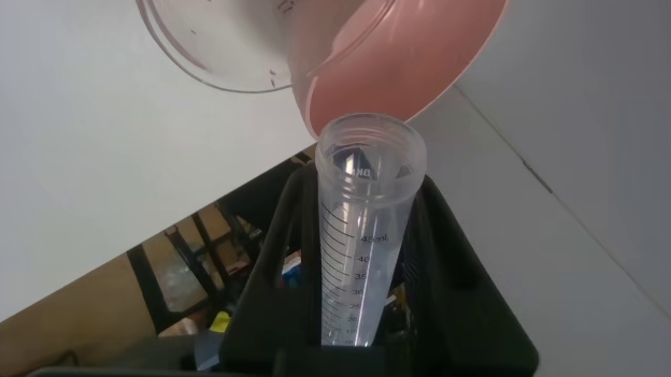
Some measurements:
Give the depth of the tube at (363, 243) relative to the camera.
about 11 cm
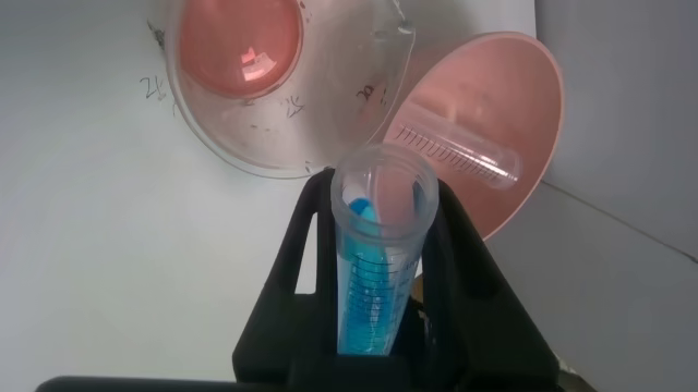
Give the depth of point (502, 190) relative to the camera.
about 27 cm
